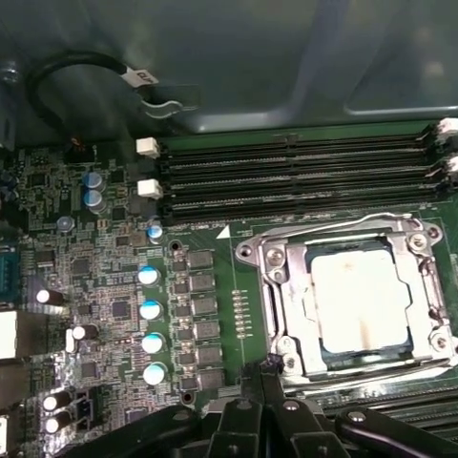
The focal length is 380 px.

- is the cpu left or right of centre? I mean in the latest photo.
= right
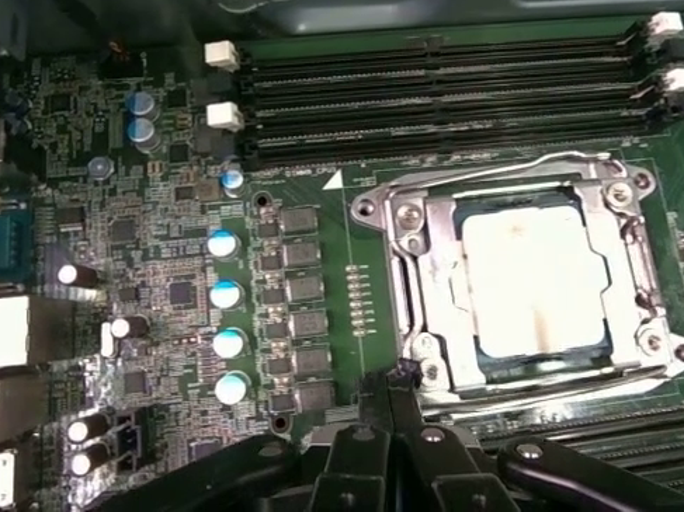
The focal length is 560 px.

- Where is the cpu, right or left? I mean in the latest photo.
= right
